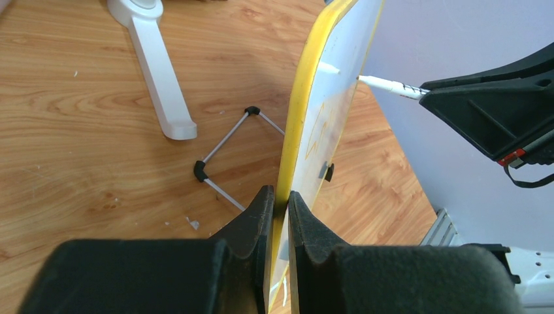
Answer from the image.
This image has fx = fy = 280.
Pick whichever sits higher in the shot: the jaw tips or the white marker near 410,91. the white marker near 410,91
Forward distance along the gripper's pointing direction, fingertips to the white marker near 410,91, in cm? 11.2 centimeters
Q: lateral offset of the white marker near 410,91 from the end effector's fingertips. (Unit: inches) 4.1 inches right
